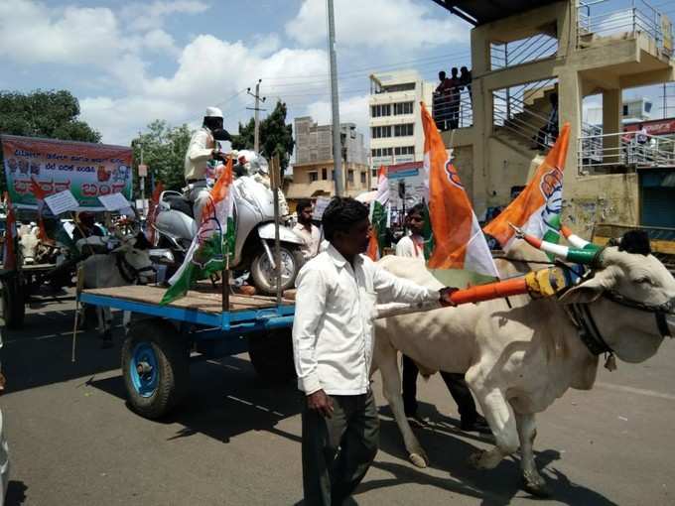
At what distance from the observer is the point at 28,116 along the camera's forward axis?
3484 cm

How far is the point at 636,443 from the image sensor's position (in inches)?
171

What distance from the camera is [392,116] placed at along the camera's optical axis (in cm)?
6188

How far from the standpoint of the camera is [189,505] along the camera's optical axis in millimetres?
3520

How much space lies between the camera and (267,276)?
556 cm

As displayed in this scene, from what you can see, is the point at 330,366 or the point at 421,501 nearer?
the point at 330,366

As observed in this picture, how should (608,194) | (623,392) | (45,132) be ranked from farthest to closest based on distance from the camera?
(45,132) > (608,194) > (623,392)

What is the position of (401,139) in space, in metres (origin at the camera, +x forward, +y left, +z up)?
(61.12, -7.10, 12.61)

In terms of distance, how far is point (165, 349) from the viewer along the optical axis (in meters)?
4.81

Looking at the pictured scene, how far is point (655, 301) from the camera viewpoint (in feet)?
9.98

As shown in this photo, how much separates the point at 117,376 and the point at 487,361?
475cm

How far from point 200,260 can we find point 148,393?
4.96 ft

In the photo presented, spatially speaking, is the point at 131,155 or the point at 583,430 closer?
the point at 583,430

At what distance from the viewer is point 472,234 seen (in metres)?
3.50

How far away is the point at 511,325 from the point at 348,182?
46.8 m

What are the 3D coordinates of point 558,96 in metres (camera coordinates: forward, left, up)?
(16.58, -6.64, 4.70)

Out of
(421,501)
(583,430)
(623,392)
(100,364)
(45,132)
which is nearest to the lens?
(421,501)

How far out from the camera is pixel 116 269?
8883 mm

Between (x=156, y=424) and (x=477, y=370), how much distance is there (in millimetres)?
2969

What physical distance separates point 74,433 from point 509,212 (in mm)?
4082

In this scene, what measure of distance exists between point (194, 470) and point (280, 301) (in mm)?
1431

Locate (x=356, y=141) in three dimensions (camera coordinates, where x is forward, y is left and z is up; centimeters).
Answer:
(5291, -186, 1072)

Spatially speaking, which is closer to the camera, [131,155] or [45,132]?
[131,155]
